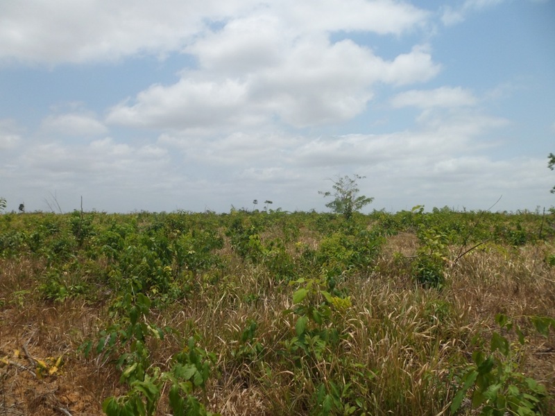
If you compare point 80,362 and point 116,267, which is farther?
point 116,267

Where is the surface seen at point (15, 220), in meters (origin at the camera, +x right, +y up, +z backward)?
(-7.09, -0.33, -11.49)

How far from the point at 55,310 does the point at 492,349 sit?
5.41 meters

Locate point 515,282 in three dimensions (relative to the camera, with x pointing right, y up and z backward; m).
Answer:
(3.58, -1.12, -6.39)

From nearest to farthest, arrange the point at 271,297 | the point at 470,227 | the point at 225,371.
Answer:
1. the point at 225,371
2. the point at 271,297
3. the point at 470,227

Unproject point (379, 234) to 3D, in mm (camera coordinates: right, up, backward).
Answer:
(2106, -553, -8797)

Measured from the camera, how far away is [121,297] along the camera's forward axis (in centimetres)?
548

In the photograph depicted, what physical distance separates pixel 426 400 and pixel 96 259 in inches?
237

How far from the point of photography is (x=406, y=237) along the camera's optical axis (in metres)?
10.7

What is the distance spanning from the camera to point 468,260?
743cm

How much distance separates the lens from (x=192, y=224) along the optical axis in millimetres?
11602

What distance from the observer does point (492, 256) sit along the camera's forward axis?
24.9 ft

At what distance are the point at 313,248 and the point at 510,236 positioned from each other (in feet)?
15.6

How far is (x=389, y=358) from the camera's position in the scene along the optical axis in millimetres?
4102

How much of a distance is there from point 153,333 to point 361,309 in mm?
2453

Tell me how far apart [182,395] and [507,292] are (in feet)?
15.7

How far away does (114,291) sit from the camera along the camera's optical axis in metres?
6.38

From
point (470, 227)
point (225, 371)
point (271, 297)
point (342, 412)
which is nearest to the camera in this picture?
point (342, 412)

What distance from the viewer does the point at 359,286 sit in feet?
20.3

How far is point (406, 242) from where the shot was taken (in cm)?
992

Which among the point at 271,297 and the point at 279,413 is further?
the point at 271,297

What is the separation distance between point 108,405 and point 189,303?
3.73 metres
